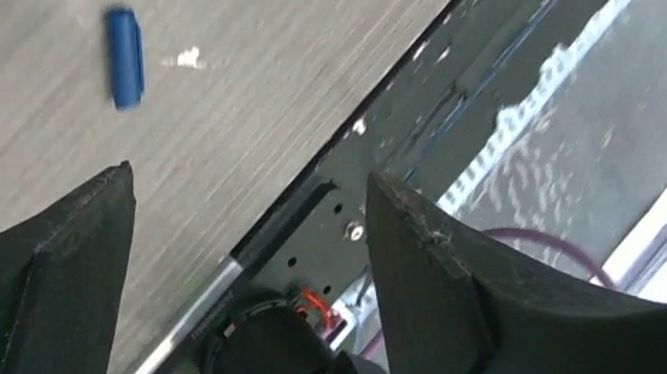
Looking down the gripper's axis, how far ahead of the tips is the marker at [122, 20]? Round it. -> 11cm
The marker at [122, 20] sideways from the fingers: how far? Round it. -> 5cm left
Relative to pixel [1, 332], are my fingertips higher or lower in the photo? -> higher
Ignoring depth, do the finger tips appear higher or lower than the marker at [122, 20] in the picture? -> lower
